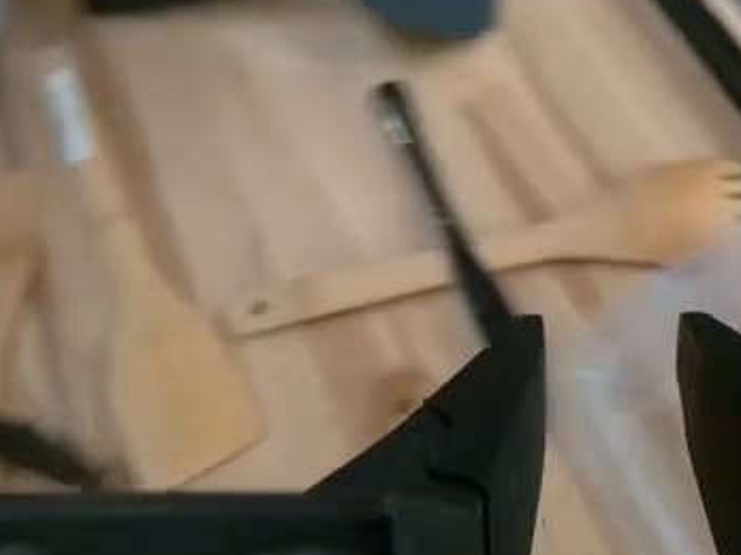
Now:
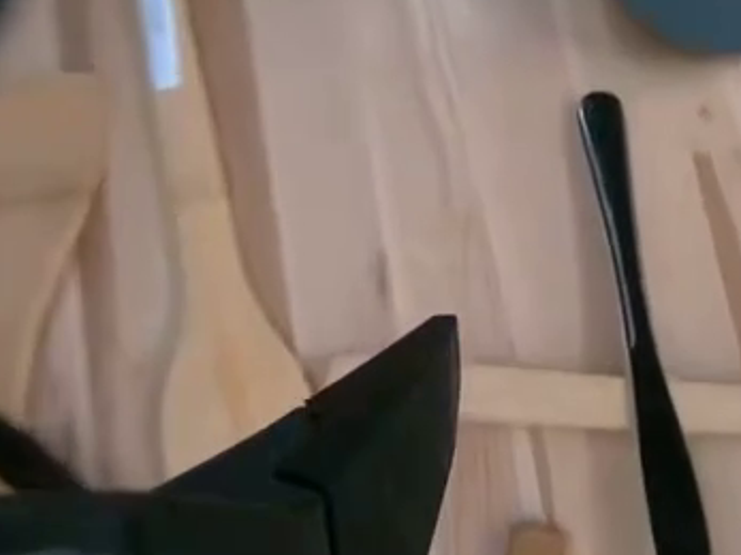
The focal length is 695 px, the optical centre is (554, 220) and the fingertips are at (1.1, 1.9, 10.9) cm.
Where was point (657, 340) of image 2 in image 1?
[457, 219]
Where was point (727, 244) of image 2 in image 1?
[495, 151]
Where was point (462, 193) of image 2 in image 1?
[309, 176]
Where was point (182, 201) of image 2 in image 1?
[99, 230]
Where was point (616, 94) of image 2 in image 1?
[398, 82]
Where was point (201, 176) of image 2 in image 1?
[111, 207]
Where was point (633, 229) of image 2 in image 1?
[426, 158]
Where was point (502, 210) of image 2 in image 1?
[334, 173]
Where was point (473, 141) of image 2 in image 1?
[306, 138]
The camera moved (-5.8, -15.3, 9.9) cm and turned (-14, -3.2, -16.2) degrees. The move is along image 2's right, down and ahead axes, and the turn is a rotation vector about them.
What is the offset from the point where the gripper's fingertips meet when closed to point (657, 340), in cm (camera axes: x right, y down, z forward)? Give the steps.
Match in image 1: (457, 219)
Lens distortion: small
With the camera's turn undone = (457, 219) rotated by (14, 3.2, 16.2) degrees = (522, 26)
Shift in y = 26 - 340 = -314 px
Pixels from centre = 26 - 220 = -194 px
Depth = (focal length * move down - pixels from centre * move ahead) / shift = (695 * (-15.3) - (-194) * 9.9) / (-314) = (-10633.5 - (-1920.6)) / (-314) = -8712.9 / (-314) = 27.7 cm
Right of the camera = (x - centre x) * depth / focal length = (657 - 554) * 27.7 / 695 = 4.1 cm
Down from the camera = (y - centre y) * depth / focal length = (340 - 220) * 27.7 / 695 = 4.8 cm
From the fingertips = (right, down, depth) - fingertips = (4.1, 4.8, 27.7) - (1.1, 1.9, 10.9) = (3.0, 2.9, 16.8) cm
Between the fingers? no
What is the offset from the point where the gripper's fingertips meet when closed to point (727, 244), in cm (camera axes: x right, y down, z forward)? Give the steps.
Match in image 1: (495, 151)
Lens distortion: small
With the camera's turn undone = (495, 151) rotated by (14, 3.2, 16.2) degrees = (579, -35)
Shift in y = -35 - 244 = -279 px
Pixels from centre = -35 - 220 = -255 px
Depth = (focal length * move down - pixels from centre * move ahead) / shift = (695 * (-15.3) - (-255) * 9.9) / (-279) = (-10633.5 - (-2524.5)) / (-279) = -8109 / (-279) = 29.1 cm
Right of the camera = (x - centre x) * depth / focal length = (727 - 554) * 29.1 / 695 = 7.2 cm
Down from the camera = (y - centre y) * depth / focal length = (244 - 220) * 29.1 / 695 = 1.0 cm
From the fingertips = (right, down, depth) - fingertips = (7.2, 1.0, 29.1) - (1.1, 1.9, 10.9) = (6.1, -0.9, 18.2) cm
Between the fingers? no
